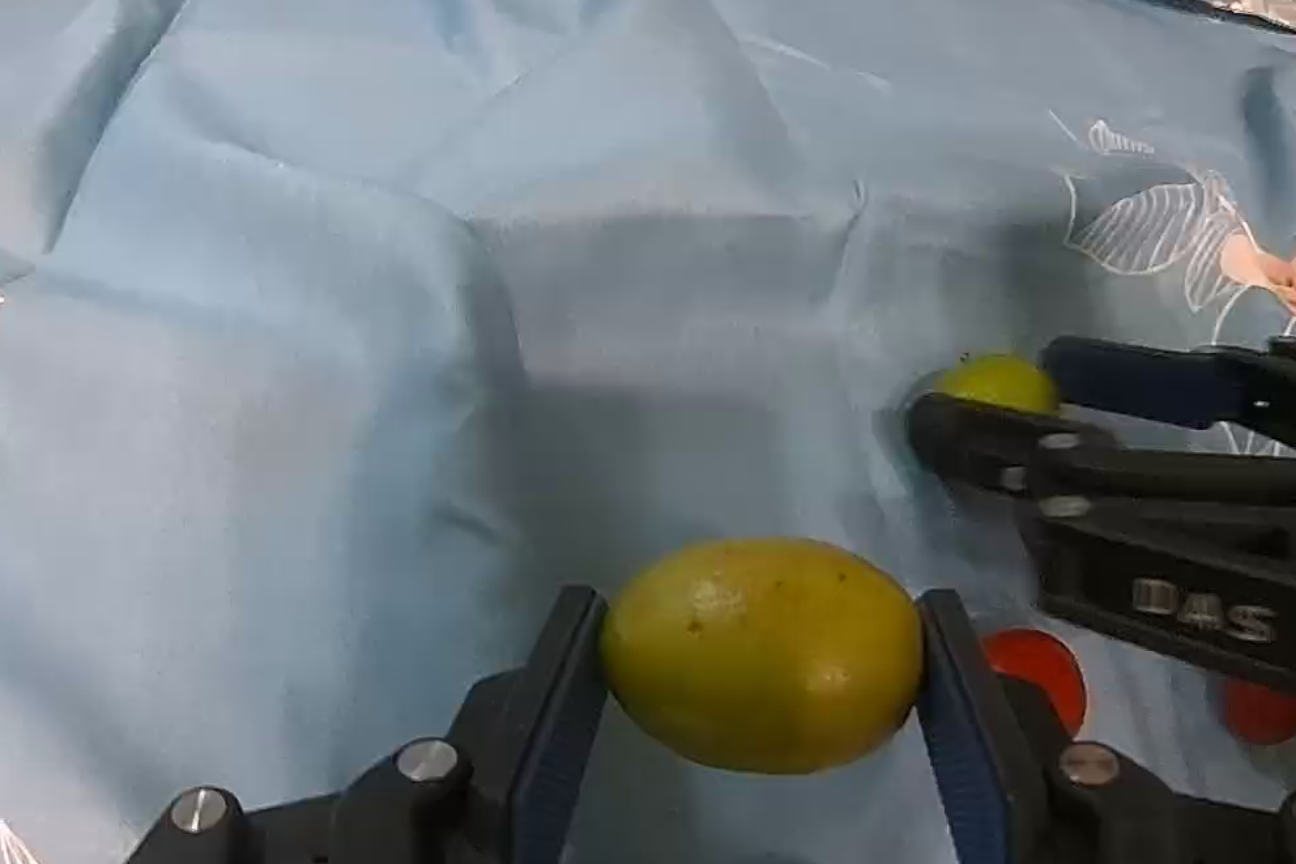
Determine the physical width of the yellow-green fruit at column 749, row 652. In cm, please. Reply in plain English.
A grasp on the yellow-green fruit at column 749, row 652 requires a jaw opening of about 4.3 centimetres.
